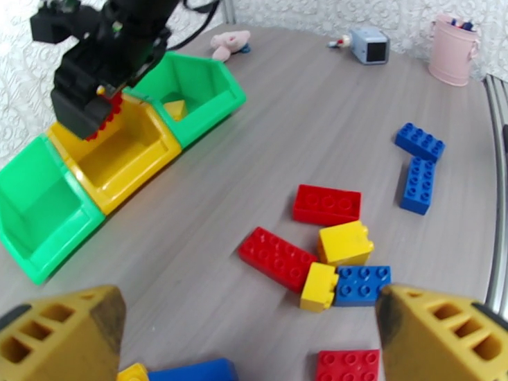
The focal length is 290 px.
Operator: How far ahead of the fingertips, along the gripper's axis, is the blue brick at <360, 285>? In mm, please.
Robot: ~79 mm
Operator: how far in front of the tool tip is the yellow brick at <318, 293>, along the approach
In mm, please.
Robot: ~73 mm
Operator: Give me the fingertip distance to the green bin at <46, 214>. In mm, please.
Robot: ~371 mm
